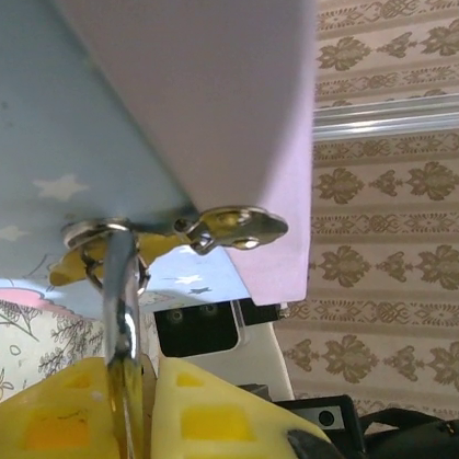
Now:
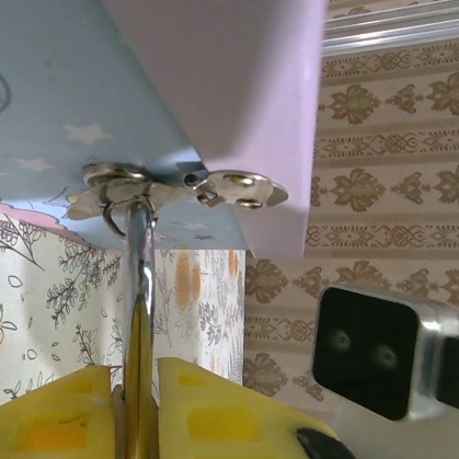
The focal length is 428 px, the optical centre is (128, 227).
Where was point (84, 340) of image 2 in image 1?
hidden
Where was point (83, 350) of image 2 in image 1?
hidden
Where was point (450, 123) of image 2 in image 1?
[429, 207]
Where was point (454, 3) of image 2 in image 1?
[426, 101]
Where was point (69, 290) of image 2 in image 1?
[58, 358]
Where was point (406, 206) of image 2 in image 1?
[391, 283]
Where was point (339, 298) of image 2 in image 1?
moved
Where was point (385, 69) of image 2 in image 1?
[367, 155]
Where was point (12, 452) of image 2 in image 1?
on the gripper
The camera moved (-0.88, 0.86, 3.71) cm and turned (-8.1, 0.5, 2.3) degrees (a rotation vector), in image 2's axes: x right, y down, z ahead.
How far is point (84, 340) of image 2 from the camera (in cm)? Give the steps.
Match in image 1: hidden, so can't triangulate
Depth ~ 15.6 cm
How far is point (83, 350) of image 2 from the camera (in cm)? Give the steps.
Match in image 1: hidden, so can't triangulate
Depth ~ 15.5 cm
